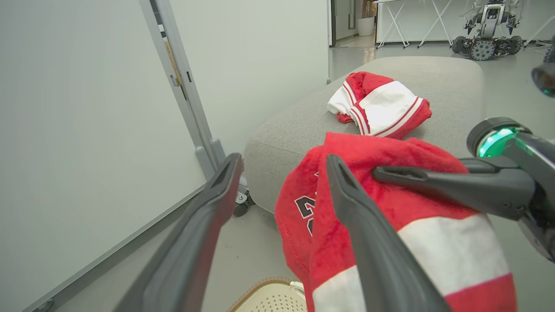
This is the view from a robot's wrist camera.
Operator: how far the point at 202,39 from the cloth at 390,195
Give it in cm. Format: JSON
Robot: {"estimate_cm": 77.5}
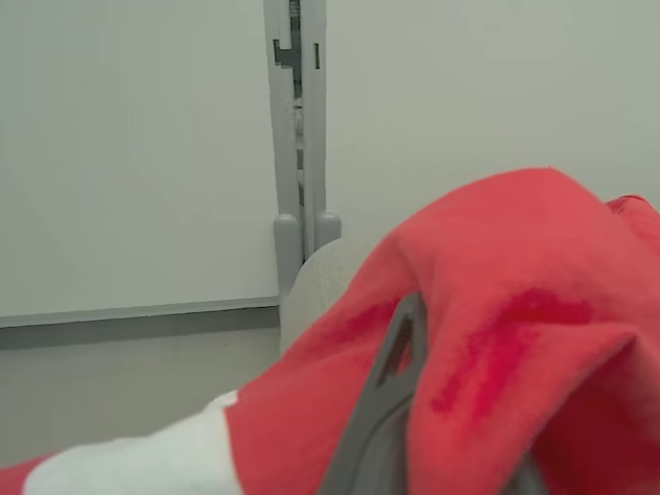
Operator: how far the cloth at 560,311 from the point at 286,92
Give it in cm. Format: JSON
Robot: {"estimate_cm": 75.0}
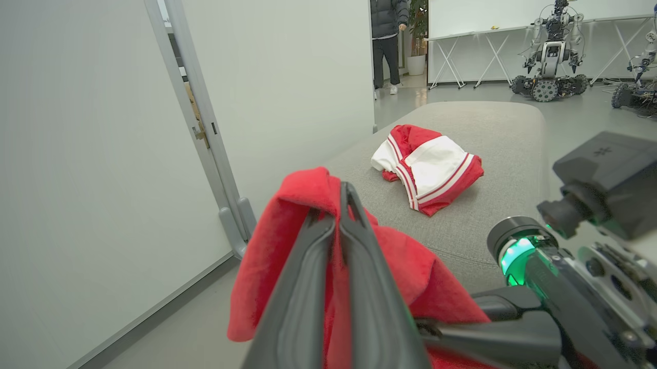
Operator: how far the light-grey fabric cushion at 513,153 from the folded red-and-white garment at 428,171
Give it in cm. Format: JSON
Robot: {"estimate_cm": 31.3}
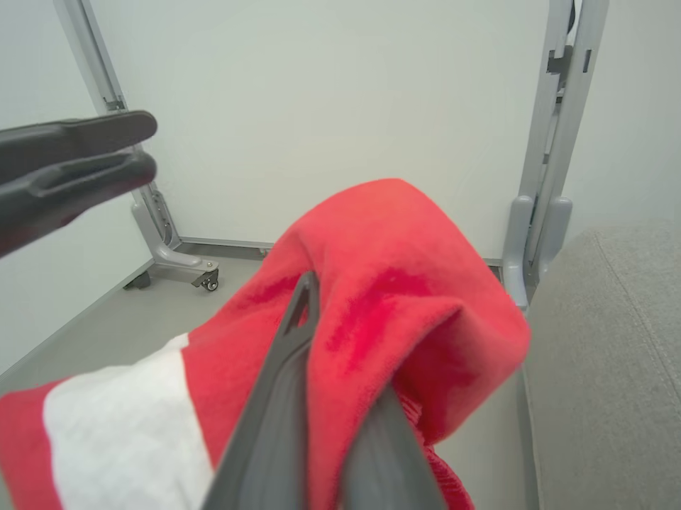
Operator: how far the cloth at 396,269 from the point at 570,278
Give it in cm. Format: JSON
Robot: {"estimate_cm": 42.2}
